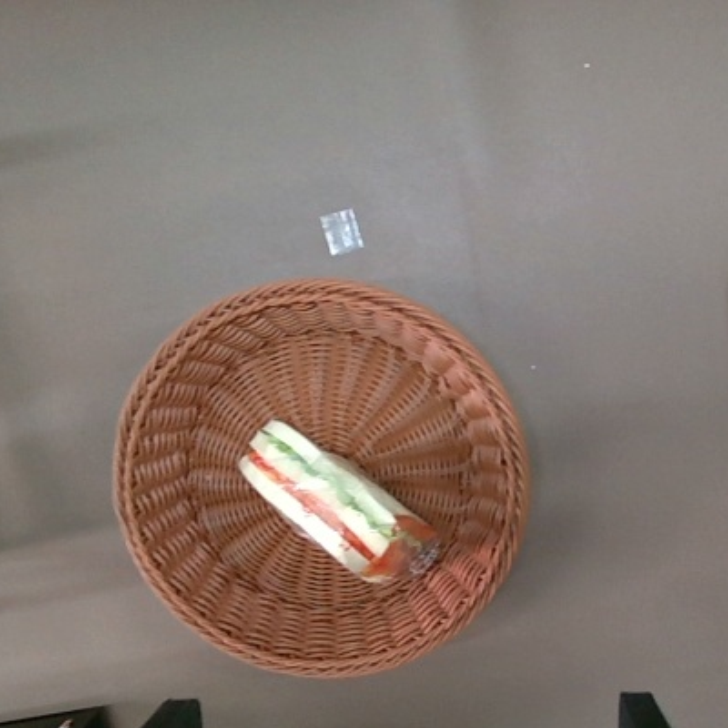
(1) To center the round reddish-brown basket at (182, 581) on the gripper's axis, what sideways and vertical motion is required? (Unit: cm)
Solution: To center the round reddish-brown basket at (182, 581) on the tool axis, the gripper moves 19 cm to the left and 11 cm down.
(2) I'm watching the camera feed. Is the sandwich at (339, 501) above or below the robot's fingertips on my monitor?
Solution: The sandwich at (339, 501) appears above the robot's fingertips in the frame.
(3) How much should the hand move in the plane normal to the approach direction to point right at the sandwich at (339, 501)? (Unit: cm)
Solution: The alignment correction needed for the sandwich at (339, 501) in the end effector's frame is 6 cm to the left and 3 cm down.
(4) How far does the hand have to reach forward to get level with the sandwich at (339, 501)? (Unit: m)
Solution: 0.30 m ahead.
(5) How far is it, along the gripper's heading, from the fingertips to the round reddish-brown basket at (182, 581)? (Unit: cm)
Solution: Estimated 35 cm.
